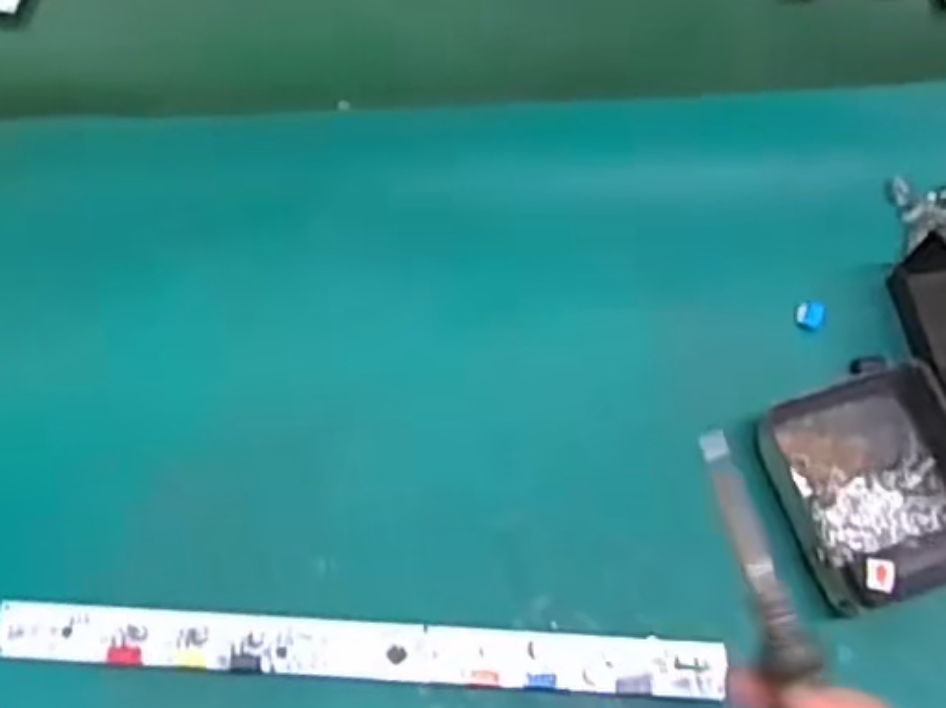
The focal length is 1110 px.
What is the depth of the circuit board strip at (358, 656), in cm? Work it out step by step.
Opposite edges: (0, 629), (726, 674)
Physical size ≈ 29.4 cm
Size in pixels = sqrt((726 - 0)^2 + (674 - 629)^2) = 727 px
Distance = focal length * physical size / size in pixels = 1110 * 29.4 / 727 = 44.9 cm
